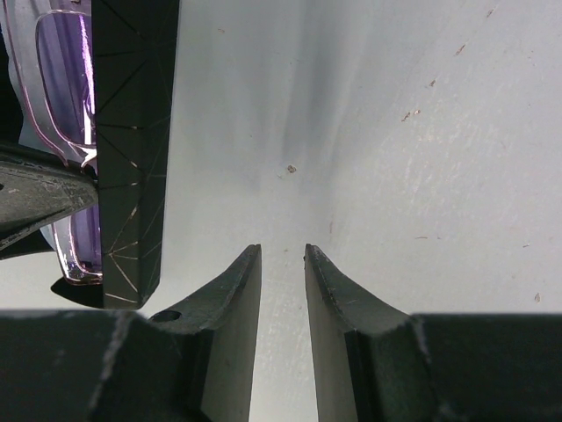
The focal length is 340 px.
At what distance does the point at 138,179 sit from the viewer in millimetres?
154

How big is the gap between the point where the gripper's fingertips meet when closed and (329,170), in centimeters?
4.6

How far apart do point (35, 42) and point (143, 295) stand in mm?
128

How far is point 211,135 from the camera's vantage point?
16.5 centimetres

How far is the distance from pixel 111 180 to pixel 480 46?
0.536 ft

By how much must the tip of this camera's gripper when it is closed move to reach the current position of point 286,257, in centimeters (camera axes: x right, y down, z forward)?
(0.2, 0.7, 4.0)

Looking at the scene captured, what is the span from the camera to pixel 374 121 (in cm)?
15.0

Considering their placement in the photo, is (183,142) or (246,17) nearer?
(246,17)

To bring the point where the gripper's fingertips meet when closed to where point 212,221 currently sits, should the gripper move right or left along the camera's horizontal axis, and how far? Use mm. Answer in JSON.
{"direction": "left", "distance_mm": 38}

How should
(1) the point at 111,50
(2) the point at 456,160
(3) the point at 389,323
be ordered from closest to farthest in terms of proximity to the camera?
1. (3) the point at 389,323
2. (1) the point at 111,50
3. (2) the point at 456,160

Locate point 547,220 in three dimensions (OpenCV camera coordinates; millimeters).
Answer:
(122, 3, 157)

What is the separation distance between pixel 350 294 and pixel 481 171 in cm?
10.3

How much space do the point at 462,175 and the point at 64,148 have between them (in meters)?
0.18

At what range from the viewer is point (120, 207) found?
0.16 metres

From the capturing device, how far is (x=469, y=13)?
127mm

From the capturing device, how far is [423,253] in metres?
0.17

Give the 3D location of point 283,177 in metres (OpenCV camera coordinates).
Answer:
(-0.001, -0.018, 0.169)

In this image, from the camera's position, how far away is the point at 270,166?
6.59 inches

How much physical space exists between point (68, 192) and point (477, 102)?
0.18 metres

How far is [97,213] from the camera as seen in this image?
0.18 m

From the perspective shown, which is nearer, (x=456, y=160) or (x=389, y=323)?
(x=389, y=323)

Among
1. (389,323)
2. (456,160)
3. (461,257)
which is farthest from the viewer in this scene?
(461,257)

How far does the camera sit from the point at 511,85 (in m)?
0.14

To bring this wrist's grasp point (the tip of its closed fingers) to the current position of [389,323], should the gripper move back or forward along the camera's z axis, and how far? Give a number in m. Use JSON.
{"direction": "back", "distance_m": 0.081}

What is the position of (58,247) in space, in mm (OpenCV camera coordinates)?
(-123, 19, 185)

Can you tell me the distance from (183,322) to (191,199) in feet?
0.39

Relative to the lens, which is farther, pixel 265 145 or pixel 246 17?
pixel 265 145
